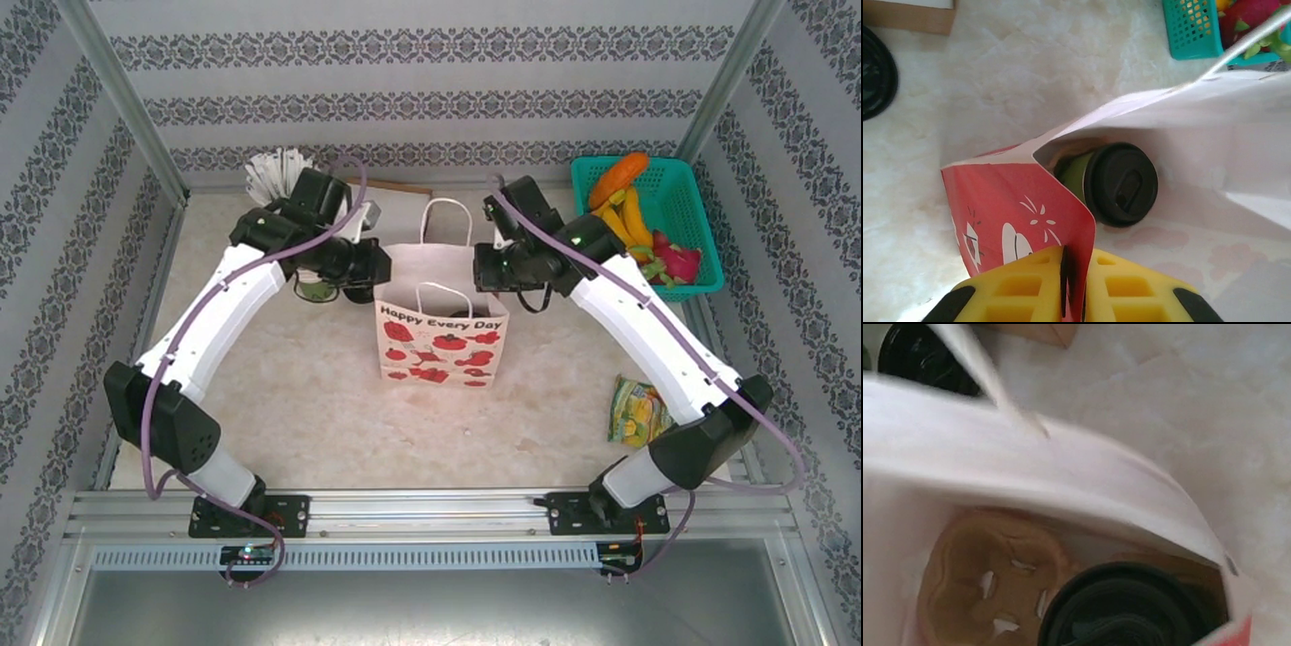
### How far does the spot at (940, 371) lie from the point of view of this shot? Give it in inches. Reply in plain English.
The scene depth at the spot at (940, 371) is 15.6 in.

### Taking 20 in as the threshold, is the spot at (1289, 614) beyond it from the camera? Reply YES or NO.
NO

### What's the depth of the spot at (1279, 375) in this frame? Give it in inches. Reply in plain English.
Measured from the camera, the spot at (1279, 375) is 13.6 in away.

